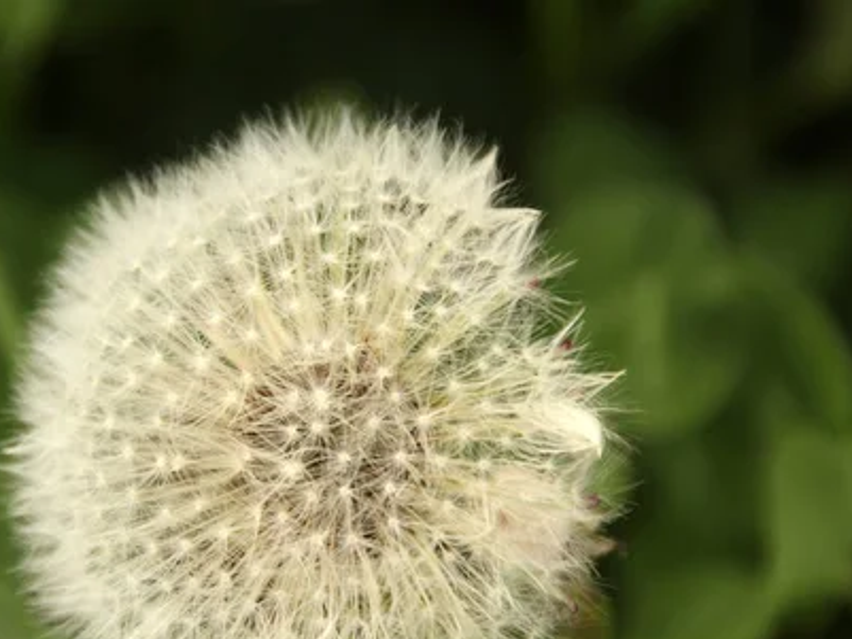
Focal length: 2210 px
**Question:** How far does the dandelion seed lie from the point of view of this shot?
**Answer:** 14.4 cm.

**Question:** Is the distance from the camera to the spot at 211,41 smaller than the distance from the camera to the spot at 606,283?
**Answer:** No.

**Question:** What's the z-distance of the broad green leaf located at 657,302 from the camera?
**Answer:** 17.8 cm.

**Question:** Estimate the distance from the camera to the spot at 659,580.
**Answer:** 18.3 cm.

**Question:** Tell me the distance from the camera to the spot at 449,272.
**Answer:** 14.5 cm.

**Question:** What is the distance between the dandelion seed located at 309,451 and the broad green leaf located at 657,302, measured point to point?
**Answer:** 4.6 cm.

